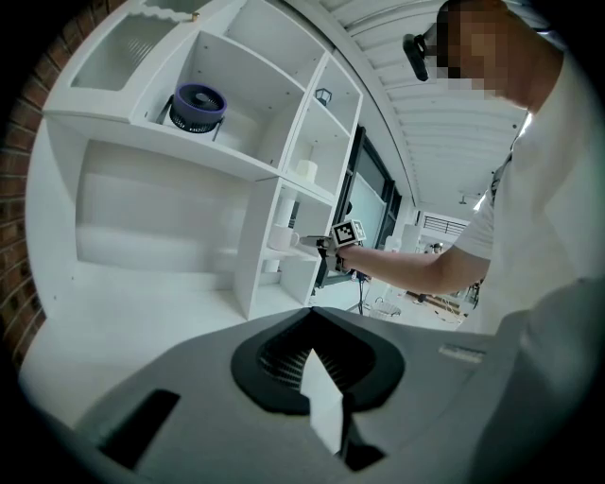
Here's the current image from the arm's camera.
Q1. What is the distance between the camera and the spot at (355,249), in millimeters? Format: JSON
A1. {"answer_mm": 391}

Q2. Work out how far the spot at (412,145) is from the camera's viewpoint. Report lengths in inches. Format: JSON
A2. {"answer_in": 70.0}

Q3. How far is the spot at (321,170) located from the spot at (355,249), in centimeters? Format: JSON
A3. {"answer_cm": 45.2}

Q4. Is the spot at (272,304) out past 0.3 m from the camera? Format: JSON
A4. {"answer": true}

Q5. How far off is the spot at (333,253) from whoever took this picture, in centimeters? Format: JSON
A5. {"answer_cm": 41.0}

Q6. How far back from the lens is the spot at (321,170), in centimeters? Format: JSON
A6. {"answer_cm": 65.0}

